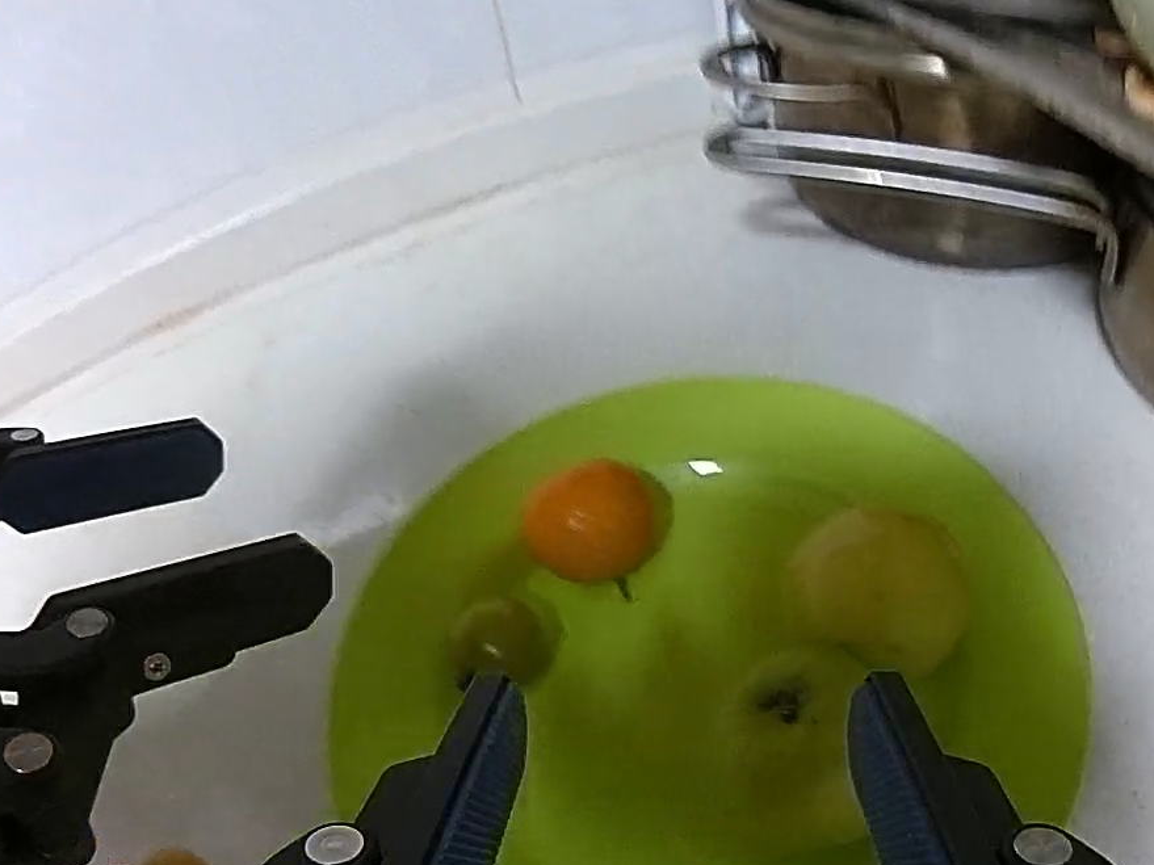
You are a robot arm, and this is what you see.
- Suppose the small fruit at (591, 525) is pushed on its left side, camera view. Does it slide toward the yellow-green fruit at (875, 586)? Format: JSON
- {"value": "yes"}
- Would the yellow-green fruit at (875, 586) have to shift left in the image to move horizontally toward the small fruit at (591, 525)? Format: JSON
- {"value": "yes"}
